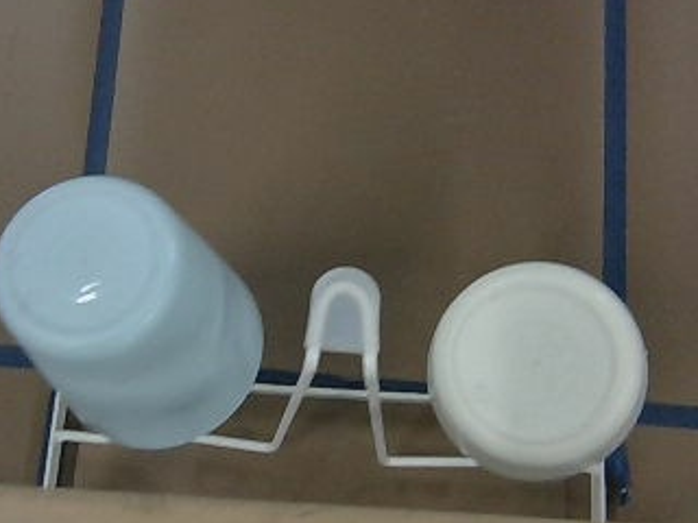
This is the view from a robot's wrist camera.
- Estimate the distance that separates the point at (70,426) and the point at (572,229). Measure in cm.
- Looks like 23.7cm.
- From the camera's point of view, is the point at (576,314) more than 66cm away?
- No.
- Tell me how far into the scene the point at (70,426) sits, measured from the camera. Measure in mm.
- About 426mm.
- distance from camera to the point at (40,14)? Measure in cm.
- I'd say 48.2cm.
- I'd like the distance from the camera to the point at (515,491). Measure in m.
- It's 0.425m away.
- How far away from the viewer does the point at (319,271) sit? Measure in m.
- That's 0.451m.
